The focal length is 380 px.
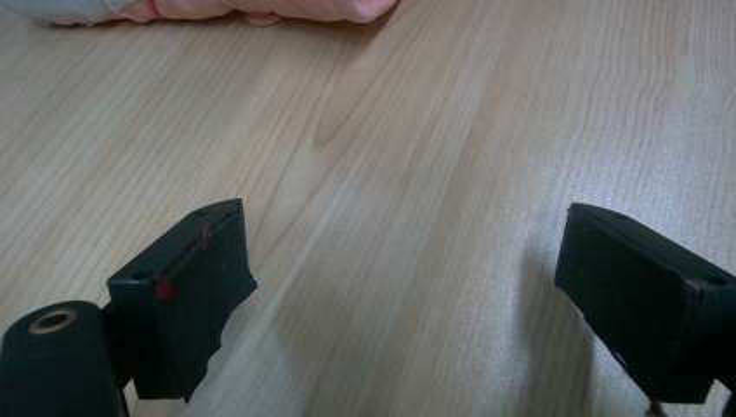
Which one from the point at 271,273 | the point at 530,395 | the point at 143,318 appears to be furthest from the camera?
the point at 271,273

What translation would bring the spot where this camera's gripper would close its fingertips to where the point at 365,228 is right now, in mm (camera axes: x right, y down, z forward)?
(-10, -1, 3)

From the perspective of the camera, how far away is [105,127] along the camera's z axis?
0.15m

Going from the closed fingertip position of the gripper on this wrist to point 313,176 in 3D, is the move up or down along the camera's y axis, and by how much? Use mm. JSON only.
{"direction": "up", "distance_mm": 18}

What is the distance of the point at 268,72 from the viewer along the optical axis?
0.15 m

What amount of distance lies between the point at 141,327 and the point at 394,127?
0.10m

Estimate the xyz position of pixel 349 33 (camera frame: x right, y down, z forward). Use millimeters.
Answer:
(-8, -72, 154)

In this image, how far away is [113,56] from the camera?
0.17 m

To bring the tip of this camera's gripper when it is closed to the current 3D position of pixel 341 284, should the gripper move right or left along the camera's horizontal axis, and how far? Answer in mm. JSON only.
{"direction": "left", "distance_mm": 17}

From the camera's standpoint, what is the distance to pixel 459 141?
0.12 m

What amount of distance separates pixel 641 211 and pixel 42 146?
216mm

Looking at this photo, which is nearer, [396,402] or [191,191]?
[396,402]

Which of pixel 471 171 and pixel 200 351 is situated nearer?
pixel 200 351

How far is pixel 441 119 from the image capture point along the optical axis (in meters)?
0.13

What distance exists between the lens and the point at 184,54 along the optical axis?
6.43 inches

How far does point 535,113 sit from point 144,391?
13.0 cm

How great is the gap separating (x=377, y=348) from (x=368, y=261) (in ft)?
0.08

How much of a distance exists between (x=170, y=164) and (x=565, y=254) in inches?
5.19

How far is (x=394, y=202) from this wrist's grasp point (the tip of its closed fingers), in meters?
0.01

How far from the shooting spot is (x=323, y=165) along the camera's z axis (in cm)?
12.9

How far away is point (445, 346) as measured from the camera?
9.9cm

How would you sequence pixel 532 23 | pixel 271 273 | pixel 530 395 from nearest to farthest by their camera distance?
pixel 530 395 → pixel 271 273 → pixel 532 23

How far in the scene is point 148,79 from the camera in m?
0.16

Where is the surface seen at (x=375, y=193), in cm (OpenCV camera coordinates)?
(0.2, -0.5, 12.1)

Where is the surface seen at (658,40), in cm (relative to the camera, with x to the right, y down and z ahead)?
(10.2, -5.9, 13.2)

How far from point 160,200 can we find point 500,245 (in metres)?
0.11
